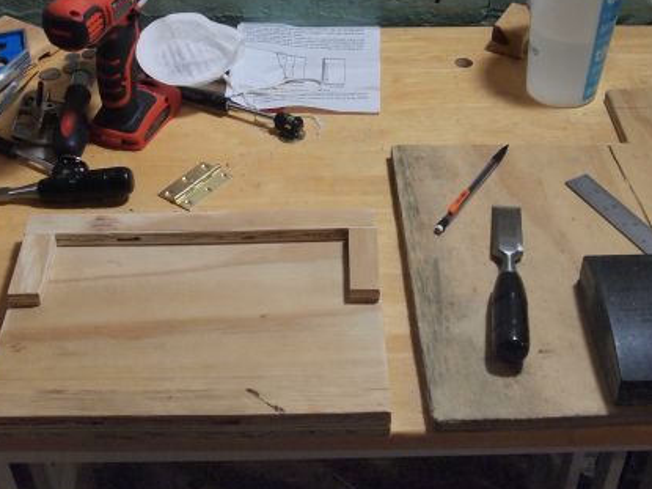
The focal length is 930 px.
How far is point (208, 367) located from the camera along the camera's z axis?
32.7 inches

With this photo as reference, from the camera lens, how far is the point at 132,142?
1.10 m

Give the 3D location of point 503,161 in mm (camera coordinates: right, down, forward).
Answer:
(200, -94, 1048)

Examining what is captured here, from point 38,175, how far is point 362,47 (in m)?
0.48

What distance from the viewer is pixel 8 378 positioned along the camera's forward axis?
0.82m

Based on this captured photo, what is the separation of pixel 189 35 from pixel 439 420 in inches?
25.8

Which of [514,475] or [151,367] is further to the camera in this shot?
[514,475]

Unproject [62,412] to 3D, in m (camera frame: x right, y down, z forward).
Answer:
(-0.22, 0.14, 0.79)

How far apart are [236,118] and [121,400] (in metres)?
0.46

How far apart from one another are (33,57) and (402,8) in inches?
20.7

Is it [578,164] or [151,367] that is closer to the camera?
[151,367]

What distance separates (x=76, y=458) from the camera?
2.78 feet

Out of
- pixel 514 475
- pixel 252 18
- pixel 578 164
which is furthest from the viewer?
pixel 514 475

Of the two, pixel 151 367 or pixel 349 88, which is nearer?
pixel 151 367

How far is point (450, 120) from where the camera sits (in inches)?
45.3

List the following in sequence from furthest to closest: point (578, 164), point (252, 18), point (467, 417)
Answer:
1. point (252, 18)
2. point (578, 164)
3. point (467, 417)

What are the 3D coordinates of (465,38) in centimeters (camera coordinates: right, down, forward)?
(20, -29, 130)

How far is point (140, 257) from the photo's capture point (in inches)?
36.9

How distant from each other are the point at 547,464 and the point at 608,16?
35.6 inches

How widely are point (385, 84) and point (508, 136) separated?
0.19 meters

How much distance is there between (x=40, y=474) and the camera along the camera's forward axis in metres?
1.56

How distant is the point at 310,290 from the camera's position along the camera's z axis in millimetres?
901

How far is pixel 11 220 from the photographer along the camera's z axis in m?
1.02
